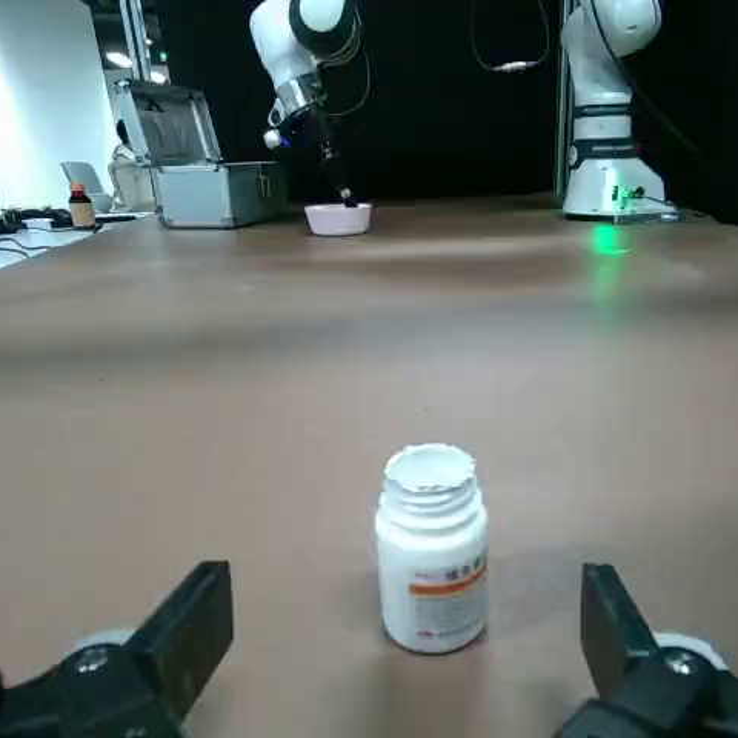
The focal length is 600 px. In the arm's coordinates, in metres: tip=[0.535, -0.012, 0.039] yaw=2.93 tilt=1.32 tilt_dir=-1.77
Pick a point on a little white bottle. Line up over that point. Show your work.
Little white bottle: pixel (434, 548)
Spot straight below the gripper: (420, 681)
Gap right in the picture ≈ 0.006 m
Gap up in the picture ≈ 0.010 m
Picture right, in the arm's axes = (cos(yaw), sin(yaw)) = (cos(2.93), sin(2.93)) = (-0.978, 0.210)
Picture up, in the arm's axes = (-sin(yaw), cos(yaw)) = (-0.210, -0.978)
Move = gap right * picture right + gap up * picture up = 0.006 * (-0.978, 0.210) + 0.010 * (-0.210, -0.978) = (-0.008, -0.009) m
Goal = tip + move = (0.535, -0.012) + (-0.008, -0.009) = (0.527, -0.021) m
Distance to move = sqrt((-0.008)^2 + (-0.009)^2) = 0.012 m
Lined up before moving (within 0.02 m)? 0.012 < 0.02, so yes
